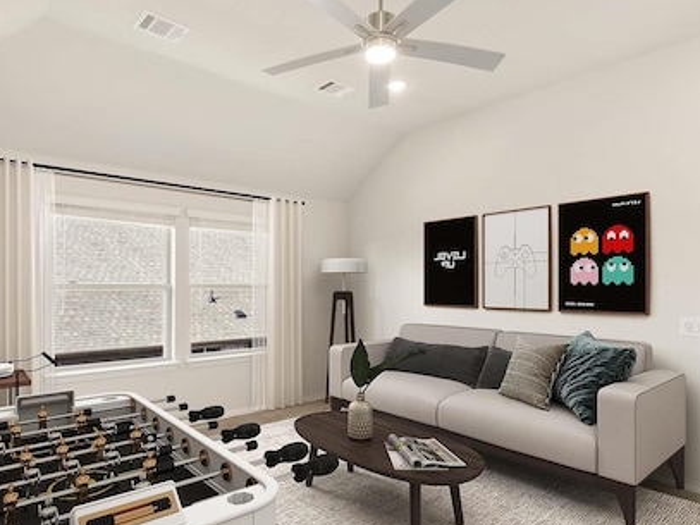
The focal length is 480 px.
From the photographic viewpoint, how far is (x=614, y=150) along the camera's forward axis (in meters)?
3.44

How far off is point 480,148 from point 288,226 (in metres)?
1.97

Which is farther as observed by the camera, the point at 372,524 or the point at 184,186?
the point at 184,186

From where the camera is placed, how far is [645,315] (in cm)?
324

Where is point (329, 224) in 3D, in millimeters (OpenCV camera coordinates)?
(-248, -418, 5371)

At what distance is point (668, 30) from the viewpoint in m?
3.01

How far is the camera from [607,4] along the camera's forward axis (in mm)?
2710

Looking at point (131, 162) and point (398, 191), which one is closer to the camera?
point (131, 162)

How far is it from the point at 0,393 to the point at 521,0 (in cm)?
402

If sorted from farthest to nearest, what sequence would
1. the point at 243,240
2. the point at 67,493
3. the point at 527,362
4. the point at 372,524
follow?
the point at 243,240 > the point at 527,362 > the point at 372,524 > the point at 67,493

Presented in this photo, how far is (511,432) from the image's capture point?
286cm

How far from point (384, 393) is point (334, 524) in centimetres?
126

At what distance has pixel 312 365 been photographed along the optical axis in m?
5.17

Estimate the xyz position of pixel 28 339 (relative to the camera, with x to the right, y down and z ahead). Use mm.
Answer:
(-2307, 555, 3277)

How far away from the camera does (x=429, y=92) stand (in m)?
3.91

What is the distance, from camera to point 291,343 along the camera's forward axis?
4828 millimetres

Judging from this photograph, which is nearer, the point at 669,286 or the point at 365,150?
the point at 669,286

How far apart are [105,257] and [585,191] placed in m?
3.76

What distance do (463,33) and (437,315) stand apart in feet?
7.95

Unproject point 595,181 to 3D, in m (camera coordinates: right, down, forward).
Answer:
(1.74, -0.57, 3.53)

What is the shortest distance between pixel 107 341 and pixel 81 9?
2433mm

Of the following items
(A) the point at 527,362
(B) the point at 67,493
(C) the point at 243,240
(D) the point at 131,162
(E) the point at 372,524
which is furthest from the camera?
(C) the point at 243,240

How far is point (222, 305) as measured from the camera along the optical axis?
456 centimetres
